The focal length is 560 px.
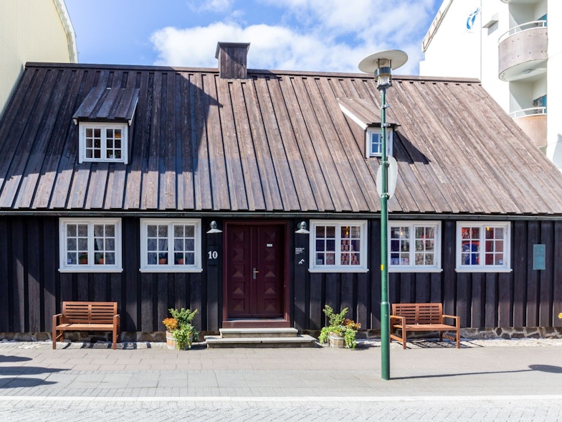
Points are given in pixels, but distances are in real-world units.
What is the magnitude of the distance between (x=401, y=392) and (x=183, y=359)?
4.13 metres

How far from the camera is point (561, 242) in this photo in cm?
1296

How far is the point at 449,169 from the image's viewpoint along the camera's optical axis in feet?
44.4

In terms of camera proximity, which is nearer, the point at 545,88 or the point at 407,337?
the point at 407,337

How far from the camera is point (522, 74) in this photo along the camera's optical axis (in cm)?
2005

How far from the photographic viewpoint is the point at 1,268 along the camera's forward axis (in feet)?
37.6

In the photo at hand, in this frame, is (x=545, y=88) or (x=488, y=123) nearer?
(x=488, y=123)

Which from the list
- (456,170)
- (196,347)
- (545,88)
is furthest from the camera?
(545,88)

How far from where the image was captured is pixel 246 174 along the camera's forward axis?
41.4 feet

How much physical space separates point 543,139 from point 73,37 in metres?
17.6

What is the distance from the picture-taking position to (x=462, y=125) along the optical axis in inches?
598

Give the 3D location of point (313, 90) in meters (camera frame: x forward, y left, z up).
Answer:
(15.97, -0.92, 3.42)

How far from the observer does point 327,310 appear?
1201cm

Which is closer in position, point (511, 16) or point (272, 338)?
point (272, 338)

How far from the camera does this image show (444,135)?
48.3ft

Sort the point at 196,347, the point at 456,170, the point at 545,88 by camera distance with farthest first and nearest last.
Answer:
the point at 545,88, the point at 456,170, the point at 196,347

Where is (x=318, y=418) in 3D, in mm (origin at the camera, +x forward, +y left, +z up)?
(6966, -465, -2557)

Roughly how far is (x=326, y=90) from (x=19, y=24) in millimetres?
8420

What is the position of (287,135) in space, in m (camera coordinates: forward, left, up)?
(13.94, -0.17, 1.87)

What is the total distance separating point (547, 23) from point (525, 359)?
13115 millimetres

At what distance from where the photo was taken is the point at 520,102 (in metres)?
21.0

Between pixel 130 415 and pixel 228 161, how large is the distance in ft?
23.1

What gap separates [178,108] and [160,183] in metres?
3.13
